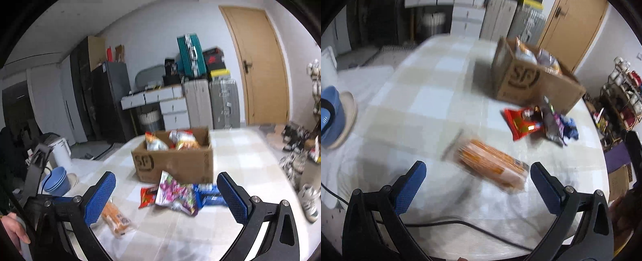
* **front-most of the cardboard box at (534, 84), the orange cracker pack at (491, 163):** The orange cracker pack
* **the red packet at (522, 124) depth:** 10.6 in
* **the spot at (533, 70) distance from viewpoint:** 8.9 in
